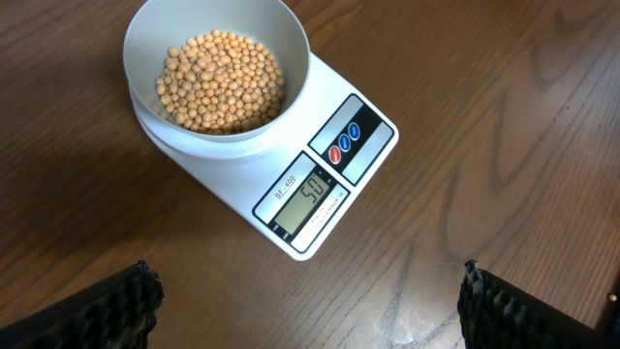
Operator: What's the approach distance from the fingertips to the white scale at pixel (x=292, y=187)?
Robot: About 15.9 cm.
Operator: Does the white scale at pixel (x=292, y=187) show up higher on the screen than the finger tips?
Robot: Yes.
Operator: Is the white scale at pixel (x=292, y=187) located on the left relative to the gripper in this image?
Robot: Yes.
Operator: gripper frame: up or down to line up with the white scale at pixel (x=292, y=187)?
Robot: Down.
